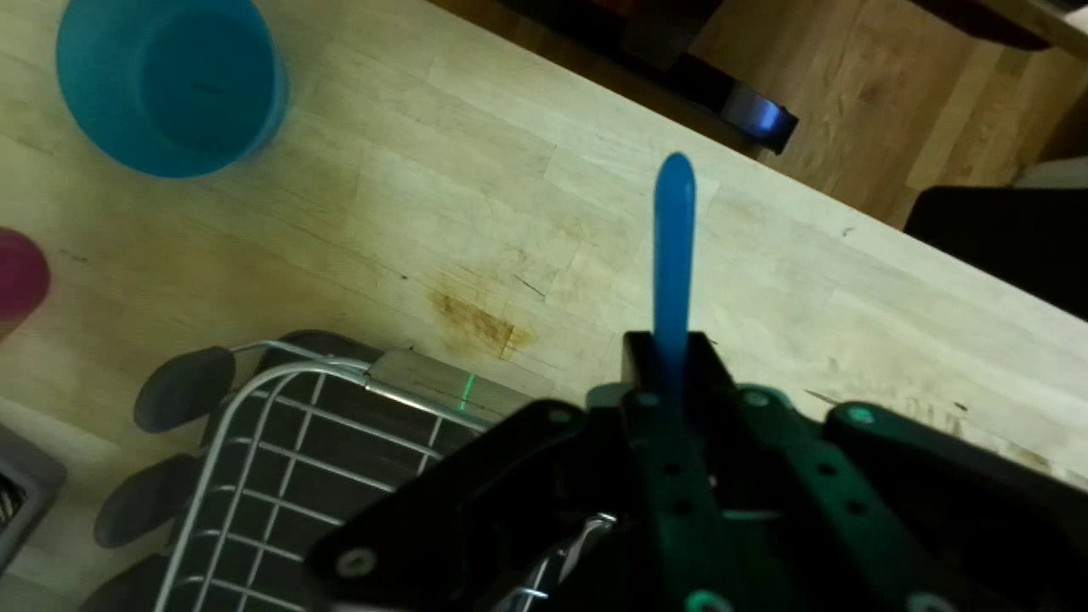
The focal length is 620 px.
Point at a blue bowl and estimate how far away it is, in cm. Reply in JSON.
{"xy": [172, 77], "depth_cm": 38.4}
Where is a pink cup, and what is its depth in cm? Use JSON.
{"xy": [24, 269], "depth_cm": 38.2}
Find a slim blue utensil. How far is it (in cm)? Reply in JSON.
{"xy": [674, 189], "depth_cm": 13.8}
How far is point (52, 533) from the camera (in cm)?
42.5
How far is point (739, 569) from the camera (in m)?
0.07
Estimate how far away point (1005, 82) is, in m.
1.22
